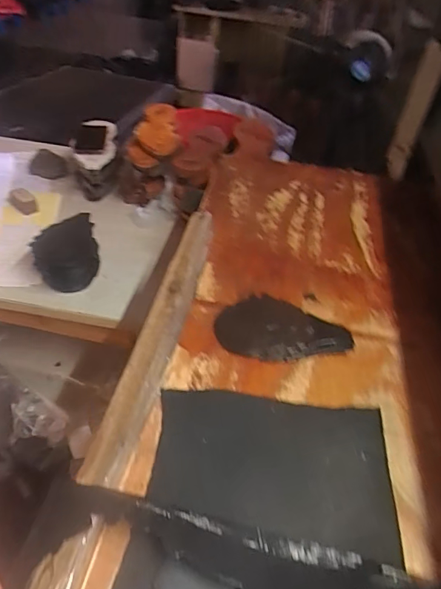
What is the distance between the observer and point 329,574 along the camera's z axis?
0.364 m

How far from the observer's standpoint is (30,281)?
86.7 centimetres

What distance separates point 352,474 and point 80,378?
95.9cm

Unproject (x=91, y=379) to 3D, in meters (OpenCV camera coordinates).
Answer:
(-0.354, 0.233, 1.228)

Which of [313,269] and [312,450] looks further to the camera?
[313,269]

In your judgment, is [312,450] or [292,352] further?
[292,352]

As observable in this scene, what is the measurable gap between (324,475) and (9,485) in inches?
43.40

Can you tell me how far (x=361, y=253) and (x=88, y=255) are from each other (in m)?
0.487

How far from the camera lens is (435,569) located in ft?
1.240

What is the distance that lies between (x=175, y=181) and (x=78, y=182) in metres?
0.268

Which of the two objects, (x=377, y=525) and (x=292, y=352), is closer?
(x=377, y=525)

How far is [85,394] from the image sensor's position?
122.9 centimetres

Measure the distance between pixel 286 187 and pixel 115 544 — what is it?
2.161ft

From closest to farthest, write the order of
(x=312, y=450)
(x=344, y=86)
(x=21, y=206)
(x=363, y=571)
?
(x=363, y=571) < (x=312, y=450) < (x=21, y=206) < (x=344, y=86)

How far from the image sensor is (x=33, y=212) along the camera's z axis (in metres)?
1.046

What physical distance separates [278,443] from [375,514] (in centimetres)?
10.3

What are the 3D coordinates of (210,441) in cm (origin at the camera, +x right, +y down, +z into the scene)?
(-1.0, 14.8, 45.1)

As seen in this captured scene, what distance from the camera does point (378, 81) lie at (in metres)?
1.309

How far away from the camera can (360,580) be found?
0.360 meters

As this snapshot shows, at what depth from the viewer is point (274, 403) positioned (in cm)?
48.6

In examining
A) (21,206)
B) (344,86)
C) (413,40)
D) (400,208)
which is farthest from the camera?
(344,86)

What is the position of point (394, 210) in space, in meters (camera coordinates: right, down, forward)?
(0.334, -0.161, 0.863)

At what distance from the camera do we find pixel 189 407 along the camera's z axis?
0.479 metres
